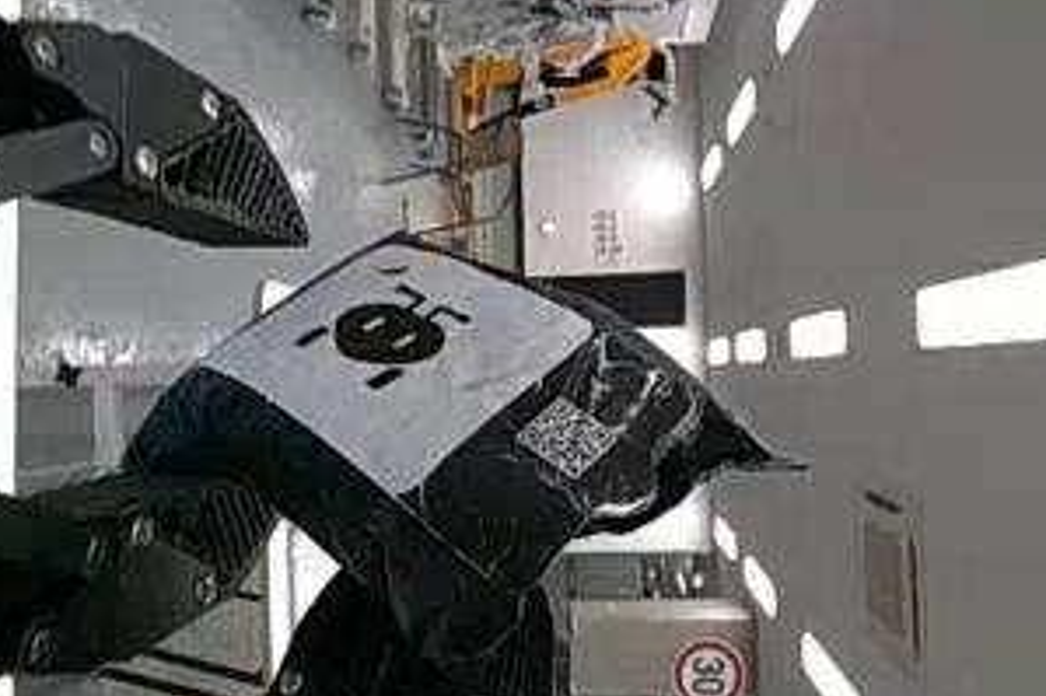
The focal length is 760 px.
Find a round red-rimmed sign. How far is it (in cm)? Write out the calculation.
Pixel: (711, 676)
Edges: (673, 675), (746, 675)
Span in pixels = 746 - 673 = 73 px
True span: about 45.4 cm
Depth = focal length * true span / span in pixels = 760 * 45.4 / 73 = 472.7 cm
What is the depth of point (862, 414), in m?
4.345
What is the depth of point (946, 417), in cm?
330.2
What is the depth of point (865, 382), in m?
4.244
